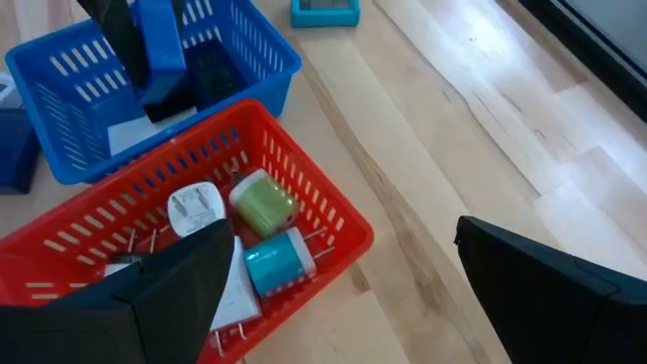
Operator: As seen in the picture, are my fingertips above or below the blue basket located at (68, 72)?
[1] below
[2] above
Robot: 1
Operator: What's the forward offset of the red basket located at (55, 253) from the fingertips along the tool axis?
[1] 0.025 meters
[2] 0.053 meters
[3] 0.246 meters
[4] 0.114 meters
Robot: 2
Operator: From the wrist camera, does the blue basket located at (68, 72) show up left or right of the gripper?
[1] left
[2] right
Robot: 1
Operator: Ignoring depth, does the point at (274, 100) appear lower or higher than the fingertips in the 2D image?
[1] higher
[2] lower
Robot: 1
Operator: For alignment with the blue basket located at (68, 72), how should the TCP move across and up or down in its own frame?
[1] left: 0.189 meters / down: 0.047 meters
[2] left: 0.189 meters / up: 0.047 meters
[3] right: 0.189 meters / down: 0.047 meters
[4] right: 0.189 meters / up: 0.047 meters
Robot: 2
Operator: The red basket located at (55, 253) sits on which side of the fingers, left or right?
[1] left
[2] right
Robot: 1
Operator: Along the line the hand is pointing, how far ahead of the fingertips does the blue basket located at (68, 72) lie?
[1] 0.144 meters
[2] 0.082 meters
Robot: 1
